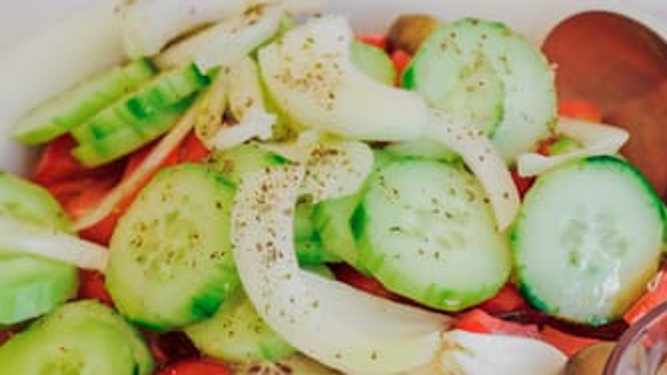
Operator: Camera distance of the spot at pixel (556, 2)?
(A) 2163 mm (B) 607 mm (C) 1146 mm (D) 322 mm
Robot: (B)
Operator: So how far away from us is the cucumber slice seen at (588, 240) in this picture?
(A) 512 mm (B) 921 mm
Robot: (A)
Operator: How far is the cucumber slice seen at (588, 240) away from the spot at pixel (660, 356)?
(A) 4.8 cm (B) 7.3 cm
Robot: (B)
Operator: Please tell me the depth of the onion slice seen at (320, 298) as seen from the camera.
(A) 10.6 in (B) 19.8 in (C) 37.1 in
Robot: (B)
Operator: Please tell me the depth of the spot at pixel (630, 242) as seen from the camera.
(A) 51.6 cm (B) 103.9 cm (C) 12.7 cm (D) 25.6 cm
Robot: (A)
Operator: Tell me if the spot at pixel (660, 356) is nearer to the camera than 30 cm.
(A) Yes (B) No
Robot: (B)
